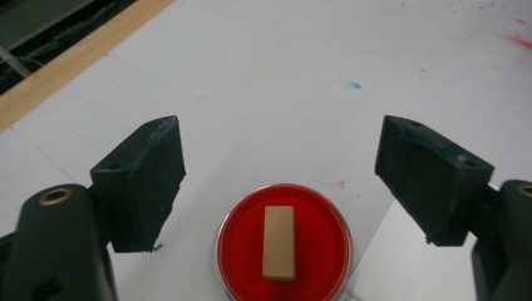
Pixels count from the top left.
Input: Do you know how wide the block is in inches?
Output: 0.6in
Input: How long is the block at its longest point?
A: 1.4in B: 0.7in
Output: A
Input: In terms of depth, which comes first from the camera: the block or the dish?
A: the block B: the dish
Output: A
